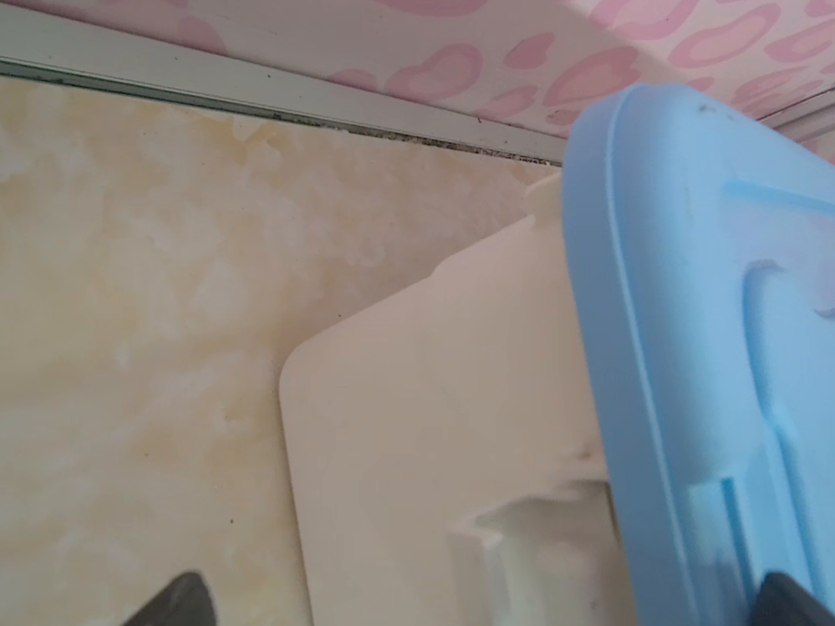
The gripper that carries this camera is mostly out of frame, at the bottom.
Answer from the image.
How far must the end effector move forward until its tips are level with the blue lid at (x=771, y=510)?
0.8 cm
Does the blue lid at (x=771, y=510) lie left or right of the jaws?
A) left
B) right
B)
